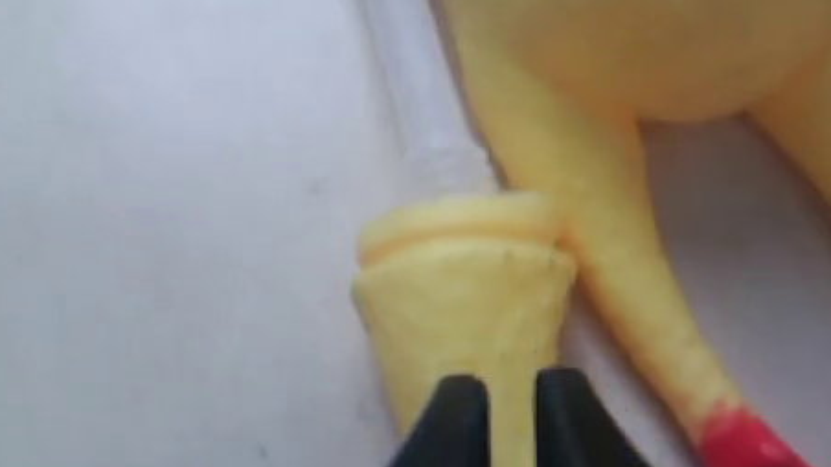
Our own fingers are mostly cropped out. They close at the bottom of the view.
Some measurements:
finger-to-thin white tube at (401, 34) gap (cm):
11.1
